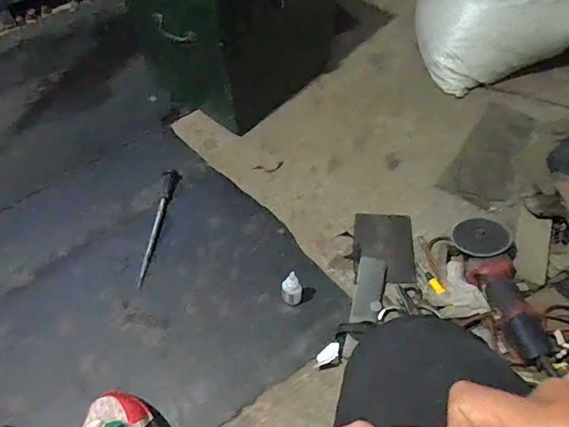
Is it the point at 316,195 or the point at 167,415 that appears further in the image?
the point at 316,195

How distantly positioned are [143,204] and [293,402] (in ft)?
1.537

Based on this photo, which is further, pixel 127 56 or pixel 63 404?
pixel 127 56

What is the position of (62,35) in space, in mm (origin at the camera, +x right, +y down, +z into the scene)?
(-530, -426, 1064)

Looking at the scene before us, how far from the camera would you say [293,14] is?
974 mm

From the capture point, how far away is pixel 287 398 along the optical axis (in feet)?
2.292

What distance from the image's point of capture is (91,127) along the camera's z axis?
0.991 m

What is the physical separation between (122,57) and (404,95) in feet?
2.196

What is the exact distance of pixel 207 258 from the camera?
2.623 ft

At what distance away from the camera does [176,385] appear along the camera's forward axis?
703mm

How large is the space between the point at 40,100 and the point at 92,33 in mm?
210

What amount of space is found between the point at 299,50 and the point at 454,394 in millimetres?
910

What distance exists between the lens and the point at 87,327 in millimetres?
741

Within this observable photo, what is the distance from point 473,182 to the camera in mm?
919

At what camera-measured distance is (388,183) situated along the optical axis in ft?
3.043

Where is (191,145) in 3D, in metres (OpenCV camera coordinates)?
(-0.203, -0.148, 0.971)

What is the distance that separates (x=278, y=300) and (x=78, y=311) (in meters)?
0.339

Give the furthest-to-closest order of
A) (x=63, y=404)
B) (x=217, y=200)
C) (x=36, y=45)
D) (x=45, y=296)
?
(x=36, y=45) → (x=217, y=200) → (x=45, y=296) → (x=63, y=404)

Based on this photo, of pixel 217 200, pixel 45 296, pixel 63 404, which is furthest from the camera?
pixel 217 200

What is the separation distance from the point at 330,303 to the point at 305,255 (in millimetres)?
109

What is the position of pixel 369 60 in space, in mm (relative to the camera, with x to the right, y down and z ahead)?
(207, -374, 1089)

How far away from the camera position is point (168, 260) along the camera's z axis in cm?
79.8
